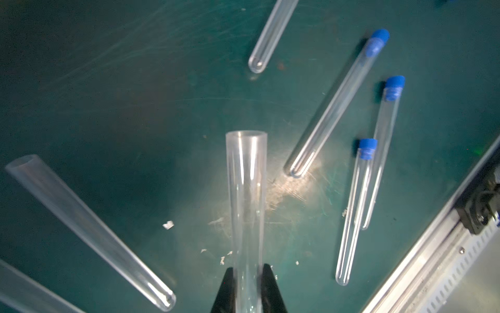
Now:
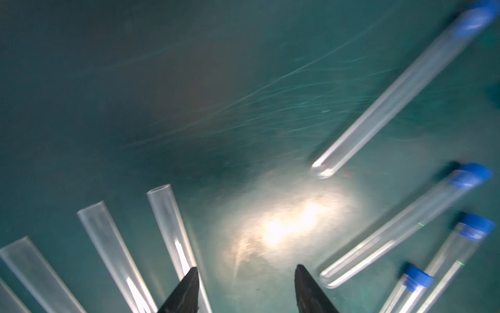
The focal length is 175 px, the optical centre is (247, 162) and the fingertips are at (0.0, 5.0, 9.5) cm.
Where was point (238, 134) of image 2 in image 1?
[169, 48]
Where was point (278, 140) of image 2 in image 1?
[209, 46]
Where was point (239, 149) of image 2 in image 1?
[175, 62]
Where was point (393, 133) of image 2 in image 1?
[307, 20]
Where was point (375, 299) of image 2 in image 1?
[343, 181]
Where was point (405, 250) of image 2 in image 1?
[351, 128]
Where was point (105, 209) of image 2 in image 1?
[40, 162]
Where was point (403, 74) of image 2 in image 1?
out of view
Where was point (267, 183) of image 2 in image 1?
[213, 92]
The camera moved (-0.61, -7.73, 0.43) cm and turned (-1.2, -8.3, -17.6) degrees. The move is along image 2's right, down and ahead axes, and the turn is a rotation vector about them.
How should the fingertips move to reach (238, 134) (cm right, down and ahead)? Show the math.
Match in image 1: (169, 48)
Lens distortion: small
Corrected for the turn = (169, 48) rotated by (1.2, 8.3, 17.6) degrees = (233, 33)
Shift in y = 33 - 134 = -101 px
Pixels from centre = 33 - 162 = -129 px
Depth = (focal length * move down - pixels from centre * move ahead) / shift = (175 * (-7.73) - (-129) * 0.43) / (-101) = (-1352.75 - (-55.47)) / (-101) = -1297.28 / (-101) = 12.8 cm
Right of the camera ≈ -0.7 cm
Down from the camera ≈ -1.9 cm
Offset = (right, down, depth) - fingertips = (-0.7, -1.9, 12.8) - (0.0, 5.0, 9.5) = (-0.7, -6.9, 3.3) cm
Between the fingers? no
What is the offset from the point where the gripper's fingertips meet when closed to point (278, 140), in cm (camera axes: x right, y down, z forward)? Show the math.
Match in image 1: (209, 46)
Lens distortion: small
Corrected for the turn = (209, 46) rotated by (1.2, 8.3, 17.6) degrees = (272, 39)
Shift in y = 39 - 140 = -101 px
Pixels from centre = 39 - 162 = -123 px
Depth = (focal length * move down - pixels from centre * move ahead) / shift = (175 * (-7.73) - (-123) * 0.43) / (-101) = (-1352.75 - (-52.89)) / (-101) = -1299.86 / (-101) = 12.9 cm
Right of the camera = (x - centre x) * depth / focal length = (278 - 247) * 12.9 / 175 = 2.3 cm
Down from the camera = (y - centre y) * depth / focal length = (140 - 162) * 12.9 / 175 = -1.6 cm
Offset = (right, down, depth) - fingertips = (2.3, -1.6, 12.9) - (0.0, 5.0, 9.5) = (2.3, -6.6, 3.4) cm
Between the fingers? no
